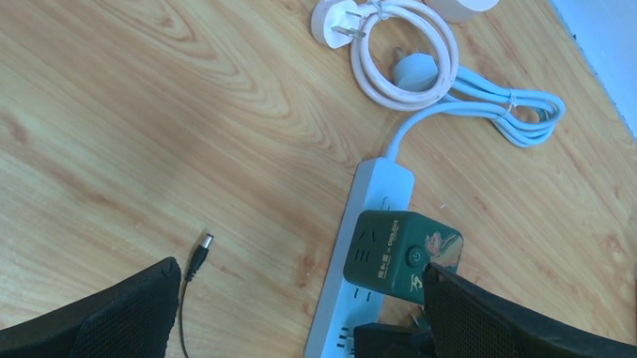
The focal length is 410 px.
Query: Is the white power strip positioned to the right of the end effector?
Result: Yes
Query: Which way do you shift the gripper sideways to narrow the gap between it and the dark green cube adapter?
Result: right
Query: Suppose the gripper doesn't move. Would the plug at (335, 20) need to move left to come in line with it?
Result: Yes
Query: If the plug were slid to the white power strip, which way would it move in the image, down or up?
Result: down
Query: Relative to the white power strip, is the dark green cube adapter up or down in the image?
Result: up
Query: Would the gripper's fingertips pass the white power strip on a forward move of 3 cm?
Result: No
